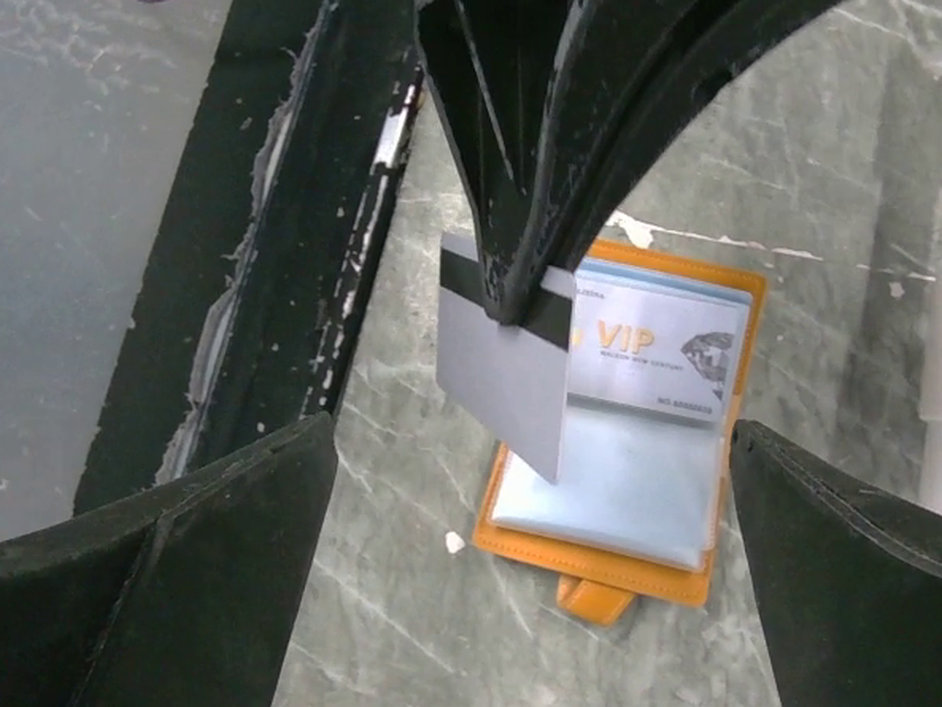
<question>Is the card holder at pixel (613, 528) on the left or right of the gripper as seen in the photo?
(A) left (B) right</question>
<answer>(B) right</answer>
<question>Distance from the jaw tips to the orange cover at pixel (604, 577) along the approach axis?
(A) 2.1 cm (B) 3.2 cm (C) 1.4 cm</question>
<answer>(B) 3.2 cm</answer>
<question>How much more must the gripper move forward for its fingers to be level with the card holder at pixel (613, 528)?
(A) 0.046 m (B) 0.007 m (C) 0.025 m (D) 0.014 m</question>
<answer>(A) 0.046 m</answer>
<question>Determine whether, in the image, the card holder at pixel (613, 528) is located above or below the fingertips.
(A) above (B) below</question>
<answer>(B) below</answer>
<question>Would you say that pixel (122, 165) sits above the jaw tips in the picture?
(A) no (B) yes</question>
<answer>(B) yes</answer>
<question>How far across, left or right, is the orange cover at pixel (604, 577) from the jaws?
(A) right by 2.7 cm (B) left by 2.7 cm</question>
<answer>(A) right by 2.7 cm</answer>
